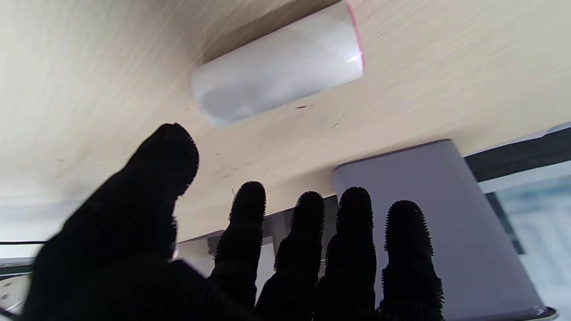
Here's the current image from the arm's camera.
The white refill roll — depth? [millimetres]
140mm.

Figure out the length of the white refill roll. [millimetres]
104mm.

